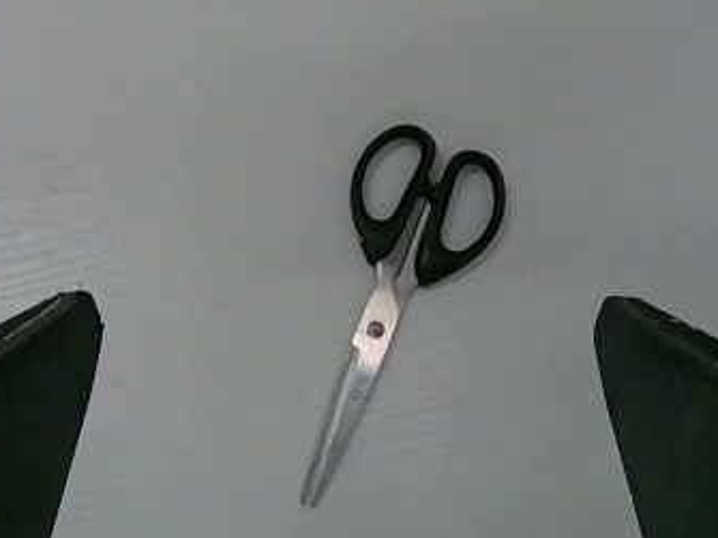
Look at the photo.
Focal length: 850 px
**Question:** From the wrist camera, does the scissors at (406, 249) show up left or right of the gripper?
**Answer:** right

**Question:** How far should the end effector advance along its axis to be level with the scissors at (406, 249)?
**Answer:** 12.9 centimetres

